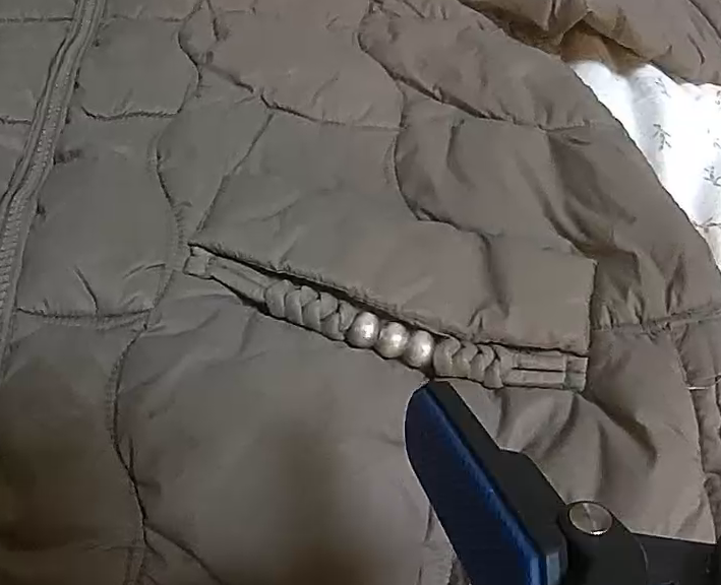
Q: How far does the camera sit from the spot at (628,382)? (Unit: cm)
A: 19.8 cm.
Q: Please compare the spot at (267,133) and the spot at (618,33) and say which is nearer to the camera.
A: The spot at (267,133).
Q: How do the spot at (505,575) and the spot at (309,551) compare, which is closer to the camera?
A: The spot at (505,575).
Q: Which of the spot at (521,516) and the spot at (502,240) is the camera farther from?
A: The spot at (502,240).
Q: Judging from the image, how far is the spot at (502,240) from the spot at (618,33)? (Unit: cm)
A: 21.8 cm.
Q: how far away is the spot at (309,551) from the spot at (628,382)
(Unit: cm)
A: 11.5 cm.
